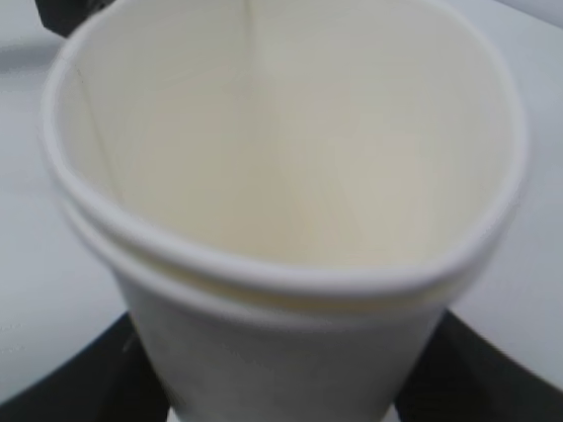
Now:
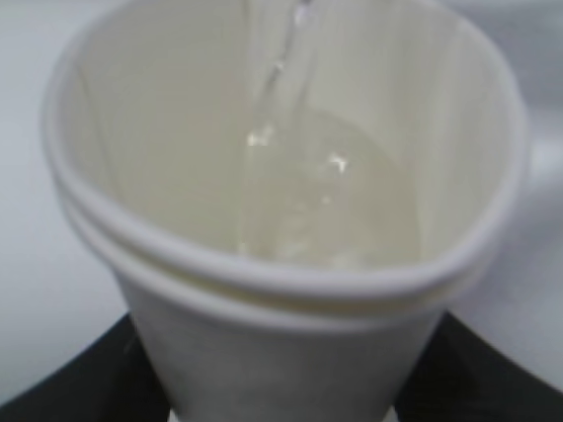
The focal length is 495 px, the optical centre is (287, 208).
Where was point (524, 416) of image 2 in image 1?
on the gripper
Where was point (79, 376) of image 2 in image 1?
on the gripper
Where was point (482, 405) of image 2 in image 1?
on the gripper
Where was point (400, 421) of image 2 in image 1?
on the gripper
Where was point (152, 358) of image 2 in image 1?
on the gripper
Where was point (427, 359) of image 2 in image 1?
on the gripper
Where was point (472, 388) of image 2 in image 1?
on the gripper
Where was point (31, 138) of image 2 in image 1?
out of view
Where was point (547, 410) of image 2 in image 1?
on the gripper
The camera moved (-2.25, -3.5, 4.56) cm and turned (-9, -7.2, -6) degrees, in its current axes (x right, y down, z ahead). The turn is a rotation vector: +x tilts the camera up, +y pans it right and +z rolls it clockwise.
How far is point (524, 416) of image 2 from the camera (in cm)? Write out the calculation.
Match in image 1: it moves with the camera, so can't triangulate
Depth by eye ~ 6.7 cm
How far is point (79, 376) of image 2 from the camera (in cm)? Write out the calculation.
Match in image 1: it moves with the camera, so can't triangulate
Depth by eye ~ 7.8 cm
